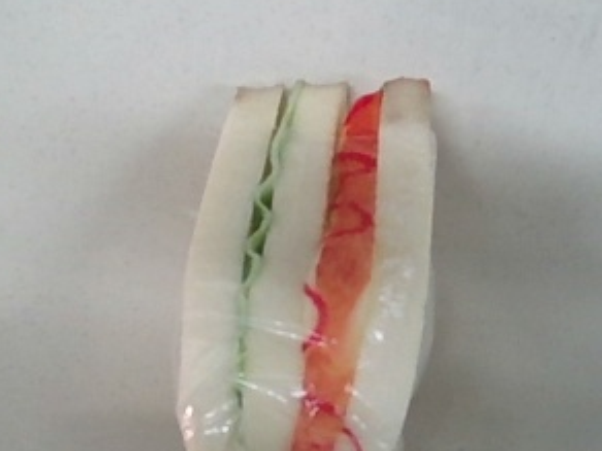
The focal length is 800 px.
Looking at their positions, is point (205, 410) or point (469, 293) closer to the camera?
point (205, 410)

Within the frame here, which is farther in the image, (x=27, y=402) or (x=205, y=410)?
(x=27, y=402)

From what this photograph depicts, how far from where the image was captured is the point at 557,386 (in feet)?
0.714

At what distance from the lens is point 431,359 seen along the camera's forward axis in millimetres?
218

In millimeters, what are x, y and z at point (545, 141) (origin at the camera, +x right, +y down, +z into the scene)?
(62, -21, 201)

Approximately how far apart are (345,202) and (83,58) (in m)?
0.082

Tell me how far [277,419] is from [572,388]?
11.6 centimetres

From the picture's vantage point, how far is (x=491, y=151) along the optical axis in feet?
0.665

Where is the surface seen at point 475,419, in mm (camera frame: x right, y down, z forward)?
(50, 55, 221)

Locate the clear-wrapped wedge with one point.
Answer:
(306,328)

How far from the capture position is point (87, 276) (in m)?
0.218

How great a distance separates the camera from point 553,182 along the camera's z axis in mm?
204

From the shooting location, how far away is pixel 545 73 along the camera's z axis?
7.76 inches

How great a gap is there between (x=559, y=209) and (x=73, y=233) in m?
0.128

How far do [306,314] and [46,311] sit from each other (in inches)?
4.05

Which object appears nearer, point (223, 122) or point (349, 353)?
point (349, 353)

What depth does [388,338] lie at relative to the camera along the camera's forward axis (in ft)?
0.465

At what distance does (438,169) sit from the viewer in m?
0.205
